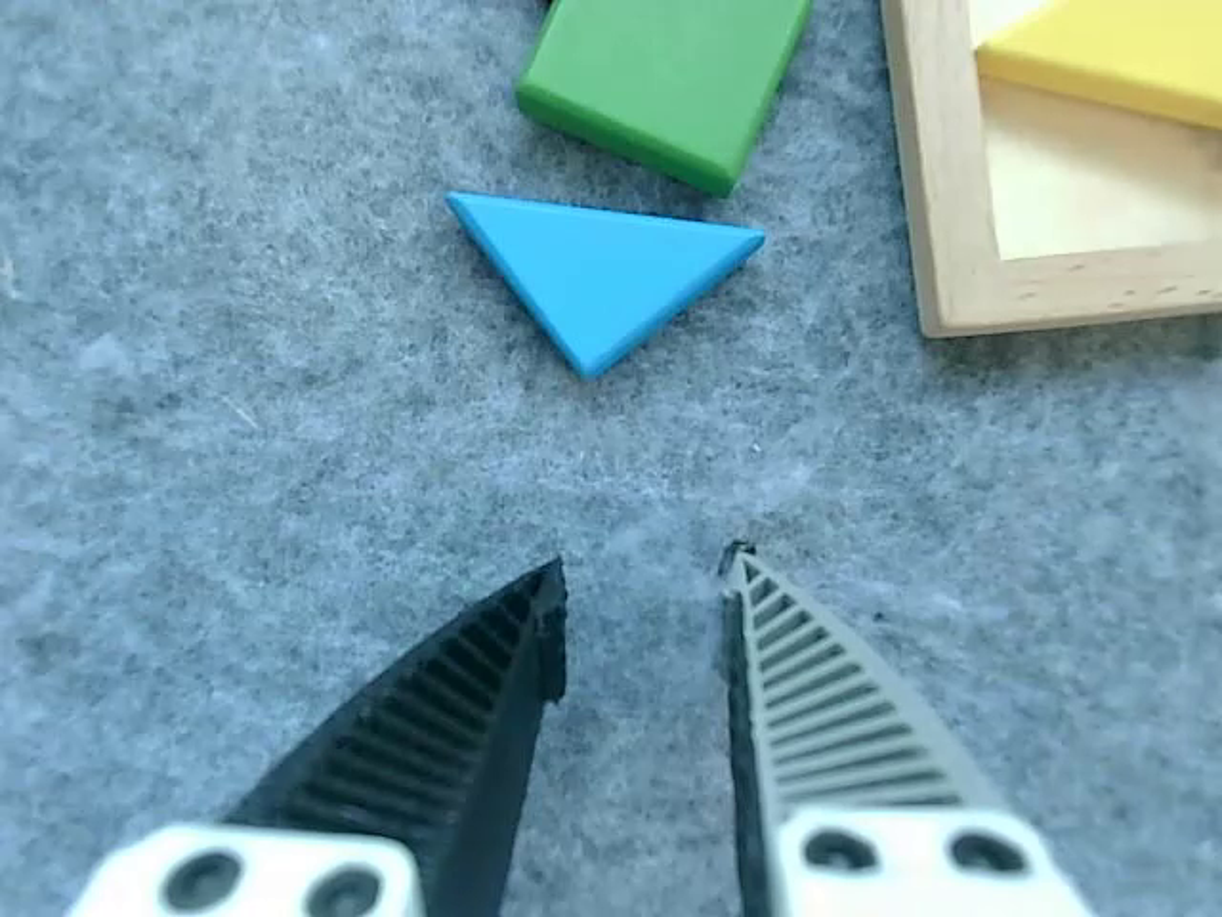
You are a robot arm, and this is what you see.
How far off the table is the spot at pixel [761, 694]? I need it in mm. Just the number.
32

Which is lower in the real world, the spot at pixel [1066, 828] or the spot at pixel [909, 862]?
spot at pixel [1066, 828]

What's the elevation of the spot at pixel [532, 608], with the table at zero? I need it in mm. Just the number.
15

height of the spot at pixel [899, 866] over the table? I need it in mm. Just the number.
56

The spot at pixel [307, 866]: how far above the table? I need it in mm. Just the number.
55

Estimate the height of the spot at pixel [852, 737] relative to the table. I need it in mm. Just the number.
39

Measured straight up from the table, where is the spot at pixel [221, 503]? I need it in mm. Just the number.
0

